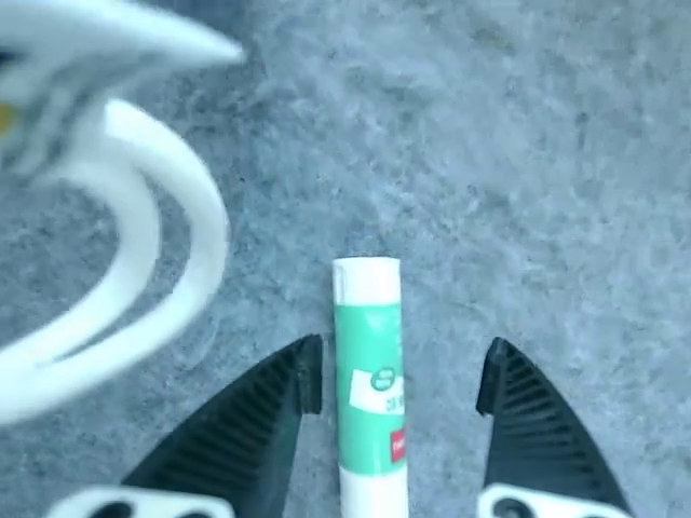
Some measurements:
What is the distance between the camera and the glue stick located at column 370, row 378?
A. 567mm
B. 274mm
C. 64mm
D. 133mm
D.
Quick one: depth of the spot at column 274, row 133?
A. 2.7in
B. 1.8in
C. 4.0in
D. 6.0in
D.
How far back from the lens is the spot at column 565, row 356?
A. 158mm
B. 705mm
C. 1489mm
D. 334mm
A.
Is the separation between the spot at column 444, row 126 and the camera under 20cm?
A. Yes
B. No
A.
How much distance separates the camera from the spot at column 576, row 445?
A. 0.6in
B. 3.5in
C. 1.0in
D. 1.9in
B.
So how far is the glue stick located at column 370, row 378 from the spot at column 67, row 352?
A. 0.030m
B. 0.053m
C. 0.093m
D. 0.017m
C.
